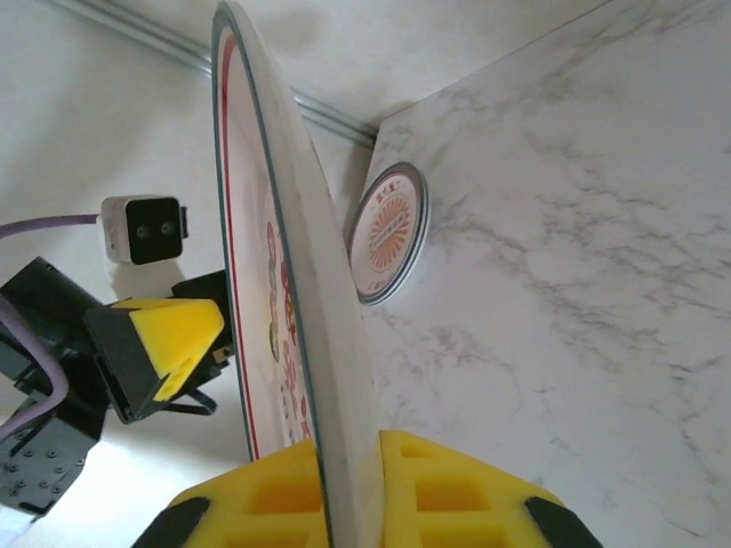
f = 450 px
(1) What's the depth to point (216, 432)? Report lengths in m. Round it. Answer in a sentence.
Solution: The distance from the camera to point (216, 432) comes out to 0.76 m.
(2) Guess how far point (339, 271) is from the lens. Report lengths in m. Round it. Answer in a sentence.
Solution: Measured from the camera, point (339, 271) is 0.07 m away.
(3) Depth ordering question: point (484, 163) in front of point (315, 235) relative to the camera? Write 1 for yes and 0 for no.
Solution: 0
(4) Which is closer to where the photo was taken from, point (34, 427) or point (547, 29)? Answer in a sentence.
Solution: Comparing how far point (34, 427) and point (547, 29) are from the camera, the nearer is point (34, 427).
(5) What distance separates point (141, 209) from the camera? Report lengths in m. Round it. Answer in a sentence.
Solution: The distance between the lens and point (141, 209) is 0.28 m.
